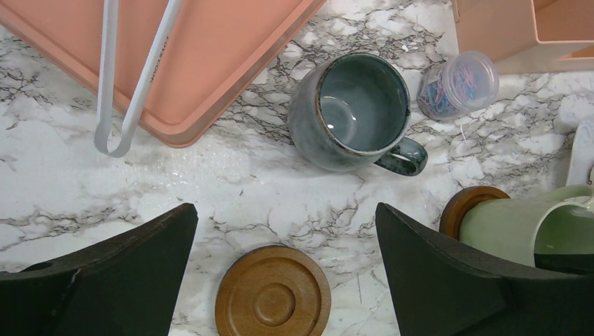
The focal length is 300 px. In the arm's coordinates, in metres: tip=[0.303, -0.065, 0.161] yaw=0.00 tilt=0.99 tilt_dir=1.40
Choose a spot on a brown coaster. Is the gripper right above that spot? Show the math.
Brown coaster: pixel (273, 297)
Going straight down, the gripper lands at: (253, 205)
Offset right in the picture ≈ 0.019 m
Offset up in the picture ≈ -0.087 m
Picture right, in the arm's axes = (cos(yaw), sin(yaw)) = (cos(0.00), sin(0.00)) = (1.000, 0.000)
Picture up, in the arm's axes = (-sin(yaw), cos(yaw)) = (0.000, 1.000)
Move = offset right * picture right + offset up * picture up = 0.019 * (1.000, 0.000) + (-0.087) * (0.000, 1.000) = (0.019, -0.087) m
Goal = tip + move = (0.303, -0.065) + (0.019, -0.087) = (0.322, -0.152) m
Distance to move = sqrt(0.019^2 + (-0.087)^2) = 0.089 m
Lined up (within 0.02 m)? 0.089 >= 0.02, so no
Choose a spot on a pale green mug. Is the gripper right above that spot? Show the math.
Pale green mug: pixel (514, 229)
Going straight down, the gripper lands at: (253, 205)
Offset right in the picture ≈ 0.222 m
Offset up in the picture ≈ -0.023 m
Picture right, in the arm's axes = (cos(yaw), sin(yaw)) = (cos(0.00), sin(0.00)) = (1.000, 0.000)
Picture up, in the arm's axes = (-sin(yaw), cos(yaw)) = (0.000, 1.000)
Move = offset right * picture right + offset up * picture up = 0.222 * (1.000, 0.000) + (-0.023) * (0.000, 1.000) = (0.222, -0.023) m
Goal = tip + move = (0.303, -0.065) + (0.222, -0.023) = (0.525, -0.088) m
Distance to move = sqrt(0.222^2 + (-0.023)^2) = 0.223 m
Lined up (within 0.02 m)? 0.223 >= 0.02, so no
